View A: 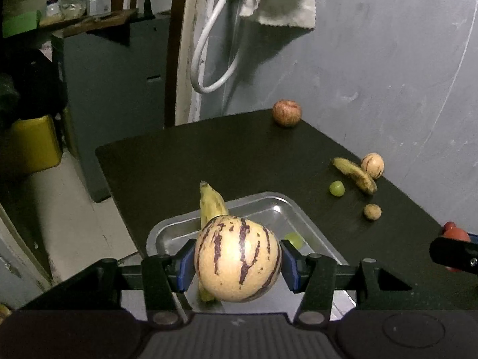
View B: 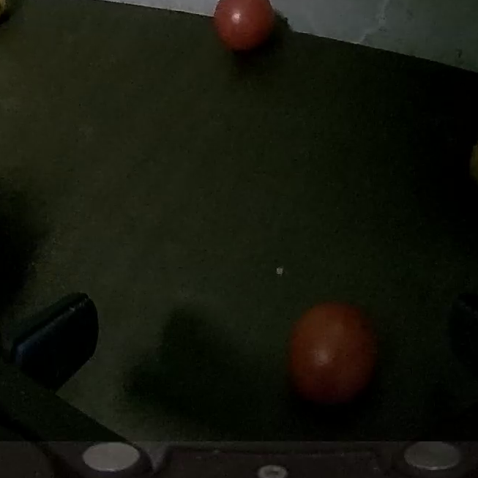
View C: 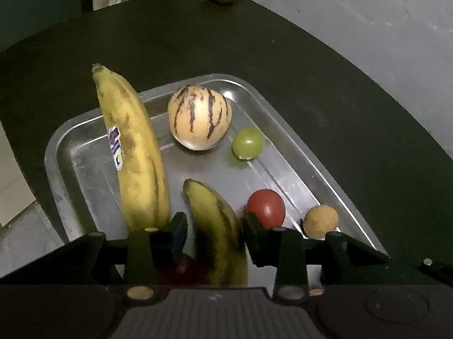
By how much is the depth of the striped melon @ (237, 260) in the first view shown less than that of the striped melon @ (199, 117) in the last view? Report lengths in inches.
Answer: 2.4 in
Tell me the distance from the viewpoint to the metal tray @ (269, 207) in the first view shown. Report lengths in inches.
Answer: approx. 13.9 in
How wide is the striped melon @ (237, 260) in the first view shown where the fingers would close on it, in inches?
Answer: approx. 1.9 in
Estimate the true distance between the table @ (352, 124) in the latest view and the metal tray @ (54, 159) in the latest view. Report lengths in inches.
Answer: approx. 12.8 in
